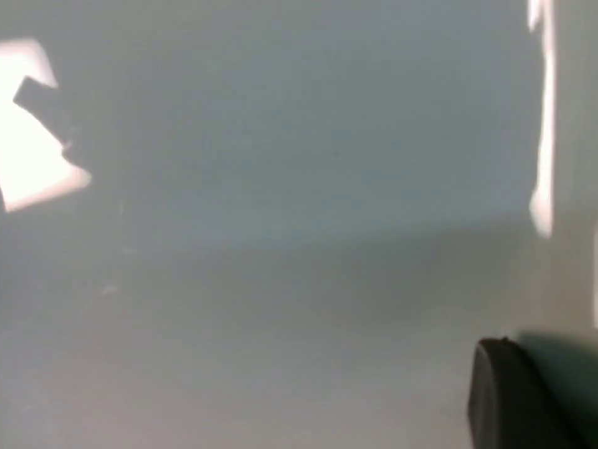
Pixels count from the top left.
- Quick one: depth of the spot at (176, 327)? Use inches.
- Maybe 6.0in.
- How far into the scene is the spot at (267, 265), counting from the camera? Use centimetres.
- About 13.9cm from the camera.
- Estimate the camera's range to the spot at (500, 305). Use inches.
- Estimated at 4.7in.
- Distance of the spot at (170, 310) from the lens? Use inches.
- Roughly 6.0in from the viewpoint.
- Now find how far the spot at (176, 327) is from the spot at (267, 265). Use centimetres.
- Straight line: 3.3cm.
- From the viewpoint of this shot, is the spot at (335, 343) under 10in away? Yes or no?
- Yes
